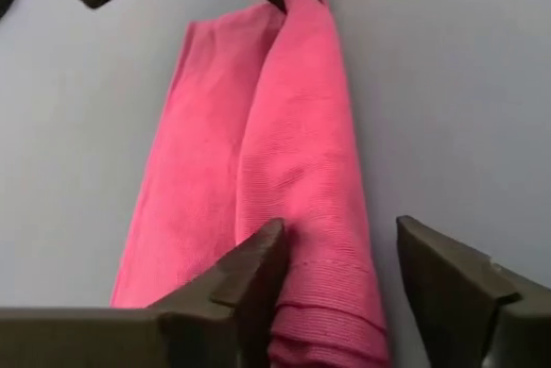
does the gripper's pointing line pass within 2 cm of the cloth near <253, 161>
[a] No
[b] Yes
[a]
